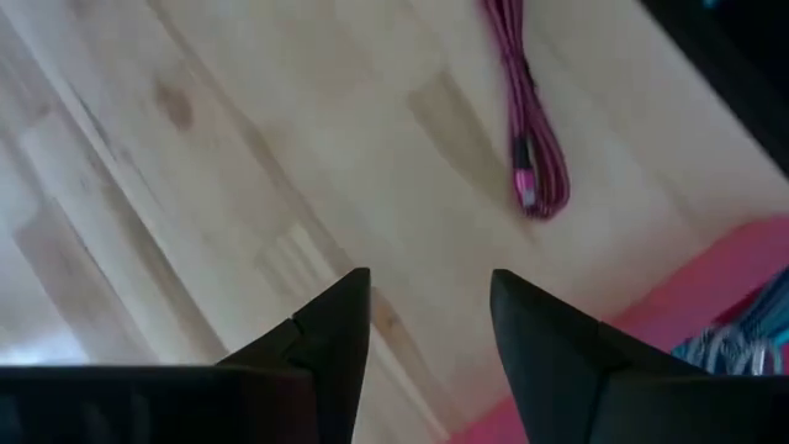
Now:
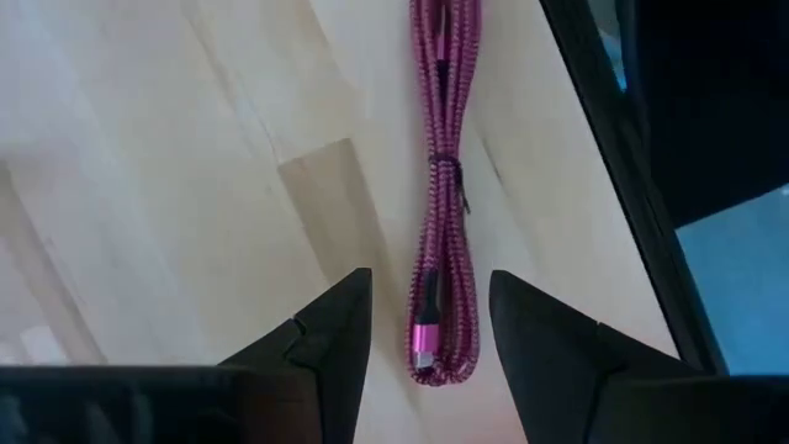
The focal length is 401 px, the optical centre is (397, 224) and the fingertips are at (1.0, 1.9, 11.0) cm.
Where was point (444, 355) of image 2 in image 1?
[544, 195]
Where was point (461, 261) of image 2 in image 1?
[542, 128]
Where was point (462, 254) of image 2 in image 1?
[542, 120]
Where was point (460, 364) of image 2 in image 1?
[558, 199]
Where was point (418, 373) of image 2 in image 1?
[527, 209]
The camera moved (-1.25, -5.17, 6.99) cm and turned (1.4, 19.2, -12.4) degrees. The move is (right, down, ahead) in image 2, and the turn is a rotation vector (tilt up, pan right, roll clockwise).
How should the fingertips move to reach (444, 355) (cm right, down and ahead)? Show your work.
In image 1: (544, 195)
Lens distortion: small
With the camera's turn undone = (544, 195) rotated by (-1.4, -19.2, 12.4) degrees = (406, 223)
Parallax in y = 223 − 355 = -132 px
Pixels from centre = 223 − 224 = -1 px
Depth = (focal length × move down − pixels from centre × move ahead) / parallax = (401 × (-5.17) − (-1) × 6.99) / (-132) = (-2073.17 − (-6.99)) / (-132) = -2066.18 / (-132) = 15.7 cm
Right of the camera = (x − centre x) × depth / focal length = (444 − 397) × 15.7 / 401 = 1.8 cm
Down from the camera = (y − centre y) × depth / focal length = (355 − 224) × 15.7 / 401 = 5.1 cm
Offset = (right, down, depth) − fingertips = (1.8, 5.1, 15.7) − (1.0, 1.9, 11.0) = (0.8, 3.2, 4.7) cm
Between the fingers? no
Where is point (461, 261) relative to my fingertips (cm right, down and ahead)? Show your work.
In image 1: (542, 128)
Lens distortion: small
With the camera's turn undone = (542, 128) rotated by (-1.4, -19.2, 12.4) degrees = (417, 161)
Parallax in y = 161 − 261 = -100 px
Pixels from centre = 161 − 224 = -63 px
Depth = (focal length × move down − pixels from centre × move ahead) / parallax = (401 × (-5.17) − (-63) × 6.99) / (-100) = (-2073.17 − (-440.37)) / (-100) = -1632.8 / (-100) = 16.3 cm
Right of the camera = (x − centre x) × depth / focal length = (461 − 397) × 16.3 / 401 = 2.6 cm
Down from the camera = (y − centre y) × depth / focal length = (261 − 224) × 16.3 / 401 = 1.5 cm
Offset = (right, down, depth) − fingertips = (2.6, 1.5, 16.3) − (1.0, 1.9, 11.0) = (1.6, -0.4, 5.3) cm
Between the fingers? no
